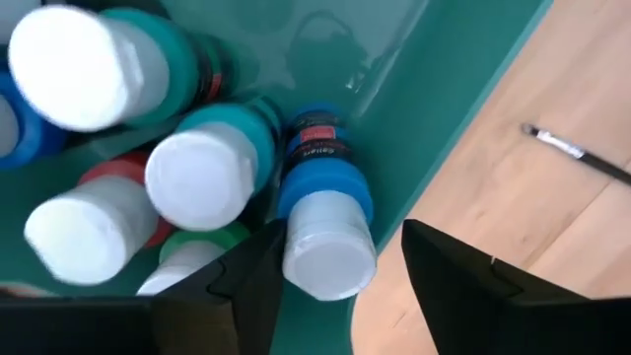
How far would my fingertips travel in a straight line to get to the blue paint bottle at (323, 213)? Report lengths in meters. The gap is 0.026 m.
